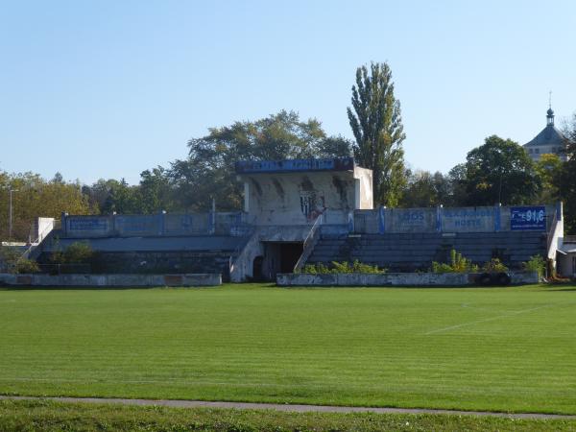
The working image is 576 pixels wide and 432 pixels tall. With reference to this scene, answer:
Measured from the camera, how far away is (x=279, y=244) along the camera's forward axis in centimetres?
6994

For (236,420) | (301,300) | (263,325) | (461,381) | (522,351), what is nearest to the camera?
(236,420)

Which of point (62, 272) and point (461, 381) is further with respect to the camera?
point (62, 272)

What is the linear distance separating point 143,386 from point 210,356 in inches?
137

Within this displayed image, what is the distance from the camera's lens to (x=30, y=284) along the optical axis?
194 feet

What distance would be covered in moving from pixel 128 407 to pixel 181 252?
5340cm

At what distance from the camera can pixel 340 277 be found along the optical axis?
52.8 m

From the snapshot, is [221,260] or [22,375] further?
[221,260]

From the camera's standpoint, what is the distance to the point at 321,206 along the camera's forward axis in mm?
70625

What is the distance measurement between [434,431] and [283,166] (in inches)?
2348

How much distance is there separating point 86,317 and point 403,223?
38.2 metres

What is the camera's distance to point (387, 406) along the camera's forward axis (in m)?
13.1

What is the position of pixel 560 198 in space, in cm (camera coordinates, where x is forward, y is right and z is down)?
(7812, 2288, -149)

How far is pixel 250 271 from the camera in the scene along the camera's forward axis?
212 ft

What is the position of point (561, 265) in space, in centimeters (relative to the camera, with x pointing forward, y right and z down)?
(6109, 1795, 325)

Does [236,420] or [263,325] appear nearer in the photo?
[236,420]

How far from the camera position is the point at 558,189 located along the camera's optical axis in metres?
77.9

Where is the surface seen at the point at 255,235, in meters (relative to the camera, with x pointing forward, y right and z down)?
(66.38, -2.30, 1.41)

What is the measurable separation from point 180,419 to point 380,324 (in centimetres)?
1280

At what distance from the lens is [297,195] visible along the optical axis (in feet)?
235

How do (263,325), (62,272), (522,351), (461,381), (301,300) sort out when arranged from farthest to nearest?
(62,272), (301,300), (263,325), (522,351), (461,381)

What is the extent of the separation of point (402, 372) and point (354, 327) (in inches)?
318

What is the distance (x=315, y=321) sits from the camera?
2653cm
